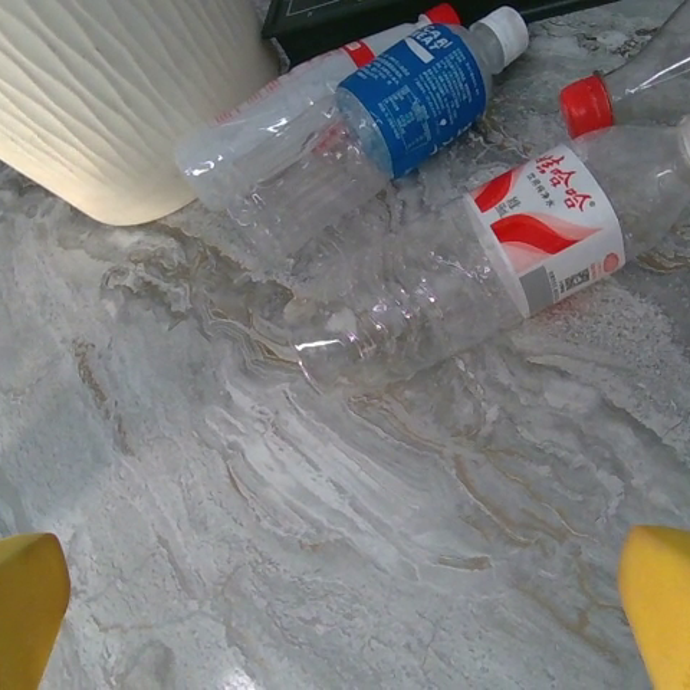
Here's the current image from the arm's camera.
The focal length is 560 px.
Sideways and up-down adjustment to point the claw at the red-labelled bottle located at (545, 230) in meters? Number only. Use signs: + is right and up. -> (+0.087, +0.015)
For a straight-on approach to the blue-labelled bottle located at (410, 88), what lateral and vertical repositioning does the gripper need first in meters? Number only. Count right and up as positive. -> (+0.040, +0.069)
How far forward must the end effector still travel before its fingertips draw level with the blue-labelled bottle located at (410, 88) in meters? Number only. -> 0.272
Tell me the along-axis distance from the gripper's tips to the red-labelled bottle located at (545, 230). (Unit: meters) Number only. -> 0.165
